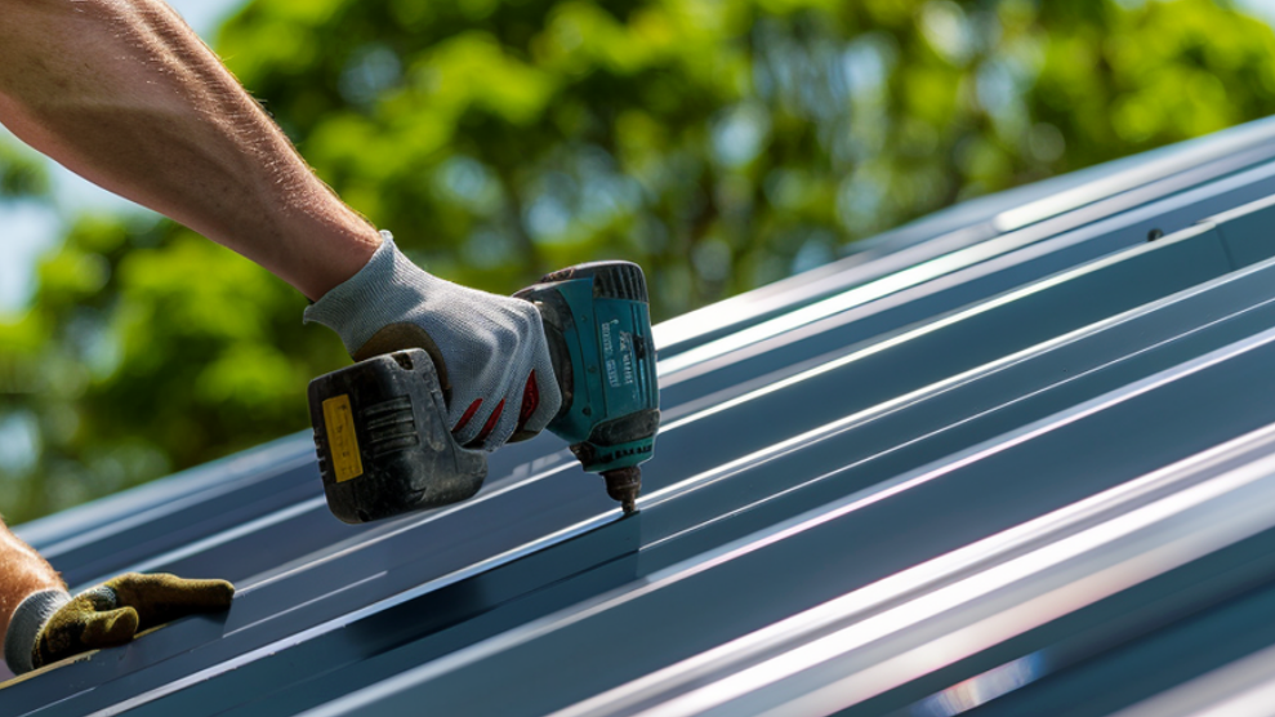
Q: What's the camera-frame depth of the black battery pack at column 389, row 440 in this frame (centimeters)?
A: 97.7cm
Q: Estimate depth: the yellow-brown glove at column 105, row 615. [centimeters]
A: 107.7cm
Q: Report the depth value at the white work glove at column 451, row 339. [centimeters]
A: 100.1cm
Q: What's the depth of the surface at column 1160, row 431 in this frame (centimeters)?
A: 87.5cm
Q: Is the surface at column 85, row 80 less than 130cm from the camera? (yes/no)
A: yes
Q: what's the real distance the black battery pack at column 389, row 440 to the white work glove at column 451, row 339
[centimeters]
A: 7.1cm
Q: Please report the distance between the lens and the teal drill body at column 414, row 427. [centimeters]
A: 98.0cm
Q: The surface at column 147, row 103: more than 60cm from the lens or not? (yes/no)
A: yes
